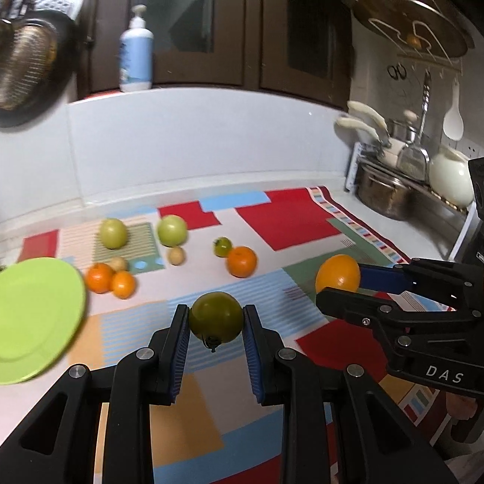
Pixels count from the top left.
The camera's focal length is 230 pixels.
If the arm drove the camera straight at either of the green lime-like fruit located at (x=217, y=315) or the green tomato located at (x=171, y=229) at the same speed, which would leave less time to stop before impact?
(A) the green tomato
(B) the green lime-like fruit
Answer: B
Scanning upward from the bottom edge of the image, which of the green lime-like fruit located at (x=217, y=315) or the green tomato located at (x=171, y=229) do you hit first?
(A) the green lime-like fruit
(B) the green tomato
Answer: A
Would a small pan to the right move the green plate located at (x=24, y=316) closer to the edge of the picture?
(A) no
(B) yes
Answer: B
